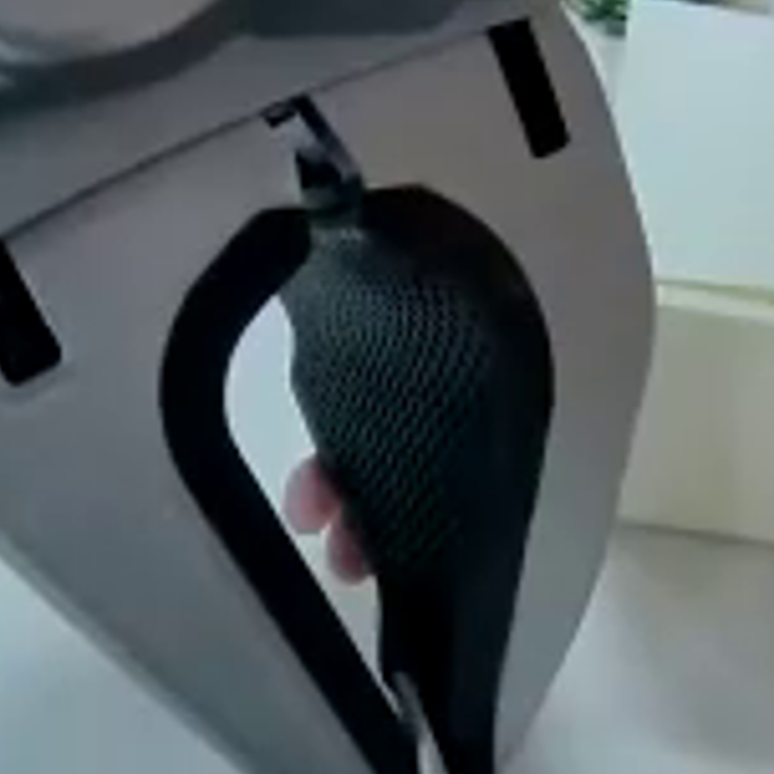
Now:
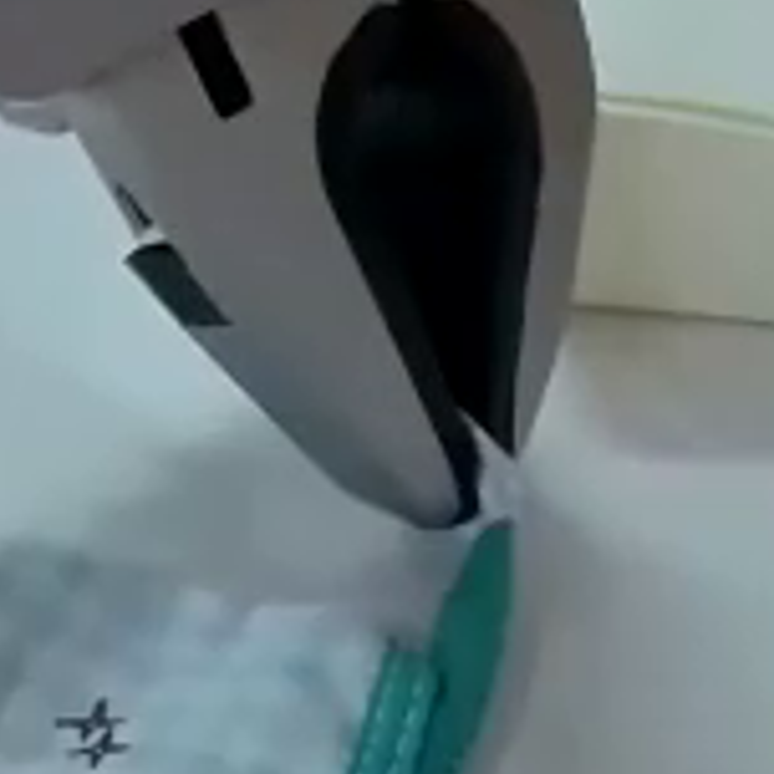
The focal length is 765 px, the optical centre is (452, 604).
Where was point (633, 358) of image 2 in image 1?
[701, 603]
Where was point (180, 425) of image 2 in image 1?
hidden
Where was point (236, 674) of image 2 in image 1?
out of view
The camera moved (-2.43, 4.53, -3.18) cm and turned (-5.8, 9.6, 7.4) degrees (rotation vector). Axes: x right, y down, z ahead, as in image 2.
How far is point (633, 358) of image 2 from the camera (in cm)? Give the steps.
Same point in image 1: (701, 603)
Lens distortion: too large to triangulate
Depth ~ 19.8 cm
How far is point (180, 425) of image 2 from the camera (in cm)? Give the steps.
Same point in image 1: hidden, so can't triangulate
Depth ~ 17.4 cm
